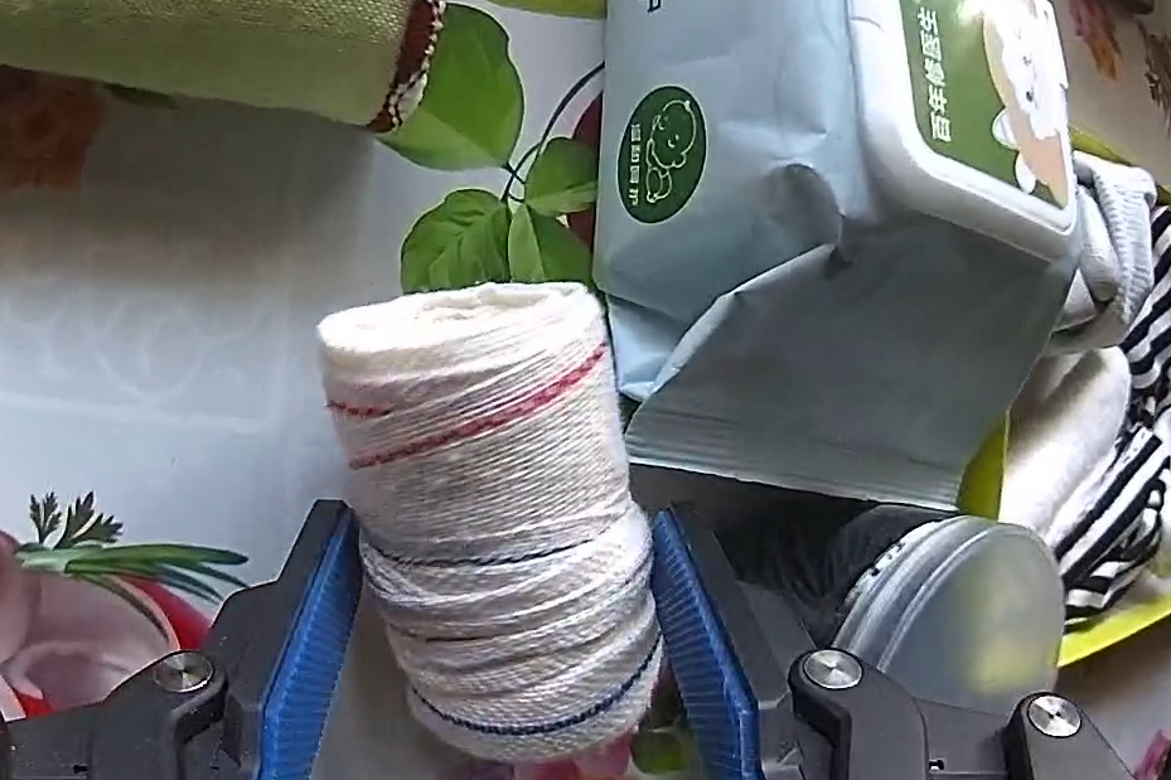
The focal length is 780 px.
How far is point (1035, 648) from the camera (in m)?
0.120
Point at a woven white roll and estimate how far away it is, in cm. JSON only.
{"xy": [506, 514], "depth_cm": 9.9}
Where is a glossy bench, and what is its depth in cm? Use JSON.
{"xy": [1, 300], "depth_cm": 11.7}
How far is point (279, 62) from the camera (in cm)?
11.2
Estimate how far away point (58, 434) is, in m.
0.119
